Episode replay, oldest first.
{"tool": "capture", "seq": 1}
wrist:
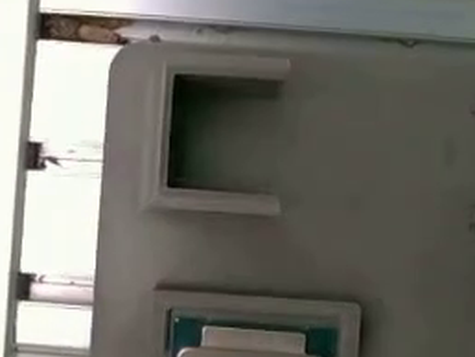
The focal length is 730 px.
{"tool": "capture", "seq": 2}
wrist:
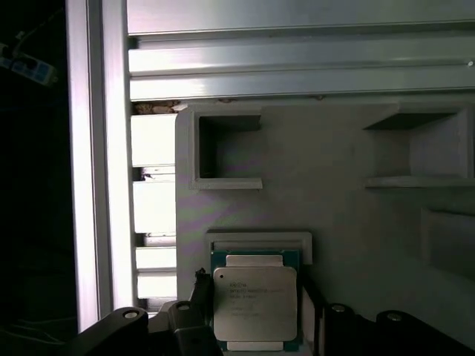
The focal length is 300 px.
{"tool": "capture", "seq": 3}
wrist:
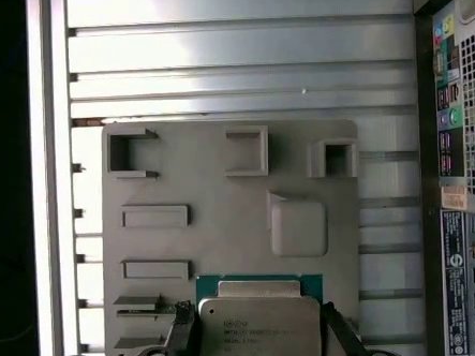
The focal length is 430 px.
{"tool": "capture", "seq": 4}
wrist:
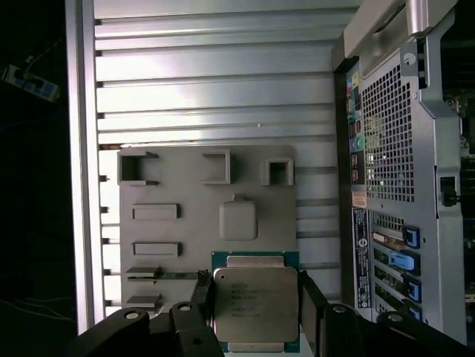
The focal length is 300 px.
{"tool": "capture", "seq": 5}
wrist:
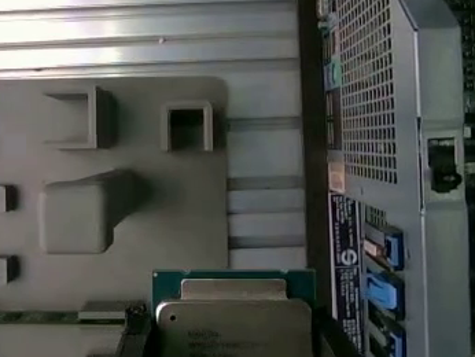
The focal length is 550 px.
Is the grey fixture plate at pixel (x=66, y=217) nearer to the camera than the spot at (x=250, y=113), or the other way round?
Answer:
The grey fixture plate at pixel (x=66, y=217)
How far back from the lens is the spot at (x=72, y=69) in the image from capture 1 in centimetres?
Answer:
21.9 centimeters
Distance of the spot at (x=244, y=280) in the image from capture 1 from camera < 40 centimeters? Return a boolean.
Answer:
True
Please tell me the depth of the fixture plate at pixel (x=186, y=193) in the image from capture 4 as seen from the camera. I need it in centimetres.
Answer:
36.3 centimeters
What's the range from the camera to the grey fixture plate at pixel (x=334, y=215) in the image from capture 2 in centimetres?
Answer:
16.8 centimeters
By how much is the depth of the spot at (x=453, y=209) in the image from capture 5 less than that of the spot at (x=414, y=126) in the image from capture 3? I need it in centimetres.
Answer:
16.2 centimeters
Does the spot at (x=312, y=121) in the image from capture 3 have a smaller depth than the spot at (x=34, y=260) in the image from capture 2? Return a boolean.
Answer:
True
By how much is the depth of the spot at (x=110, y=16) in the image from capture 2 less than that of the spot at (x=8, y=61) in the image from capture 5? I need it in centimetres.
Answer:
18.0 centimeters
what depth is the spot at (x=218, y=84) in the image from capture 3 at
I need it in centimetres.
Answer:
36.8 centimeters
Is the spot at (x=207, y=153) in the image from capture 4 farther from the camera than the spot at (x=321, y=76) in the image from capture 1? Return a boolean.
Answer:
True
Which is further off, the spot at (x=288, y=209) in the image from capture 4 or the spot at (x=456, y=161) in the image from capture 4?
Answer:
The spot at (x=288, y=209) in the image from capture 4
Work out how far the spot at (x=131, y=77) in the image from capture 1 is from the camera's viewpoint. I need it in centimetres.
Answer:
21.4 centimeters
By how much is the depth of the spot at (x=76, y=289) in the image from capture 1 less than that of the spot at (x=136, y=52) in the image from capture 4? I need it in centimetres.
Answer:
14.9 centimeters
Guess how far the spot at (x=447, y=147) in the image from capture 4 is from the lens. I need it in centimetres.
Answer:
19.5 centimeters
